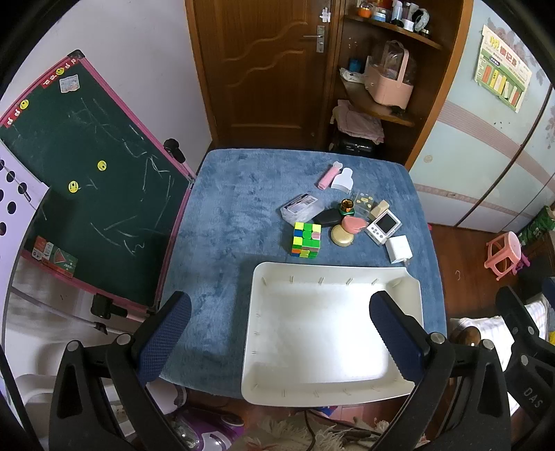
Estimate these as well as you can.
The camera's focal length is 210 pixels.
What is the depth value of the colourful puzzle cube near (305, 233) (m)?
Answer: 0.414 metres.
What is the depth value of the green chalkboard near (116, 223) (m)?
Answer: 0.430 metres.
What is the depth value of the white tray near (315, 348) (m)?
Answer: 0.351 metres.
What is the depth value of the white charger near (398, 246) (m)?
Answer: 0.423 metres.
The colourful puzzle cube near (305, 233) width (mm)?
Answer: 53 millimetres.
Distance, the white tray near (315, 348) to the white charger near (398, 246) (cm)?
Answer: 28.0 centimetres.
